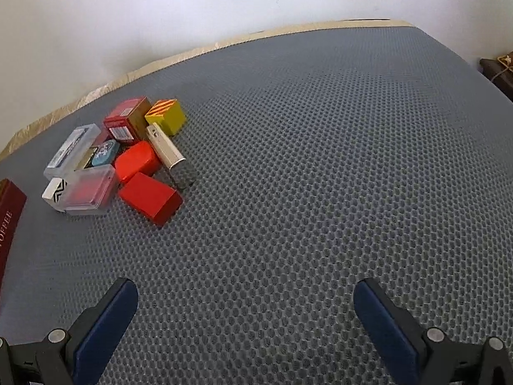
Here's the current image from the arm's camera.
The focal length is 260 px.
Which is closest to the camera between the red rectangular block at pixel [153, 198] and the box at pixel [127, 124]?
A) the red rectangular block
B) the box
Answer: A
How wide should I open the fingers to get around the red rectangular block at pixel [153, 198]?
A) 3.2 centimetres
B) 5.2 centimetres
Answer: A
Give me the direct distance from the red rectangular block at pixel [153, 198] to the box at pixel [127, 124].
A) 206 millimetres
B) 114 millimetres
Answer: B
